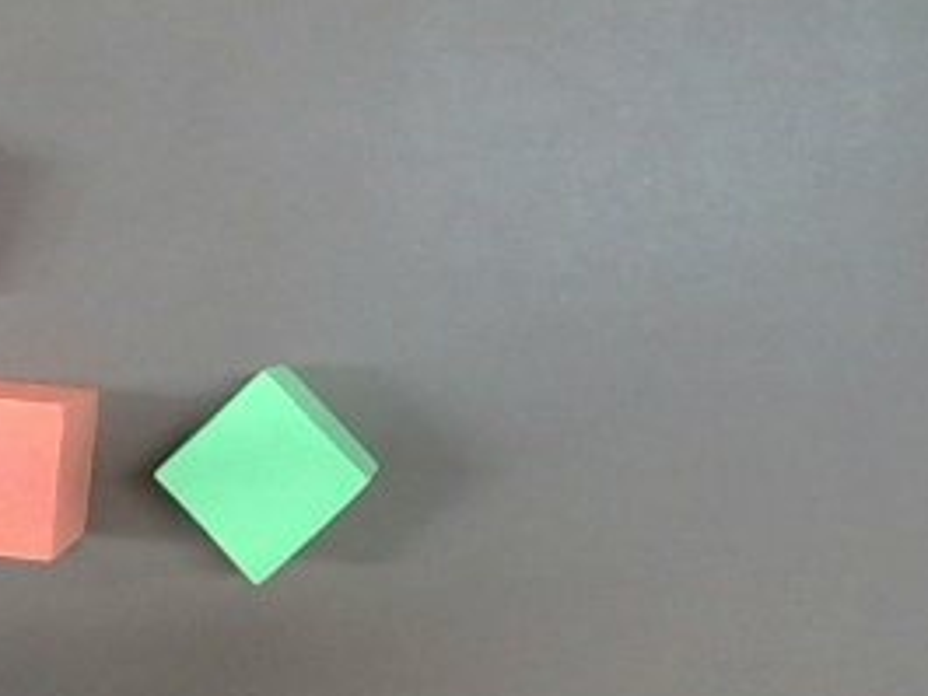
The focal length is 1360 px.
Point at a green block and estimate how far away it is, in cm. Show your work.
Position in the image: (271, 466)
Opposite edges: (215, 414), (319, 527)
Apparent size = sqrt((319 - 215)**2 + (527 - 414)**2) = 154 px
True size ~ 5.9 cm
Distance = focal length * true size / apparent size = 1360 * 5.9 / 154 = 52.1 cm
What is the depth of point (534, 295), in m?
0.570
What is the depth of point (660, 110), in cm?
56.1
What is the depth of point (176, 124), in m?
0.564
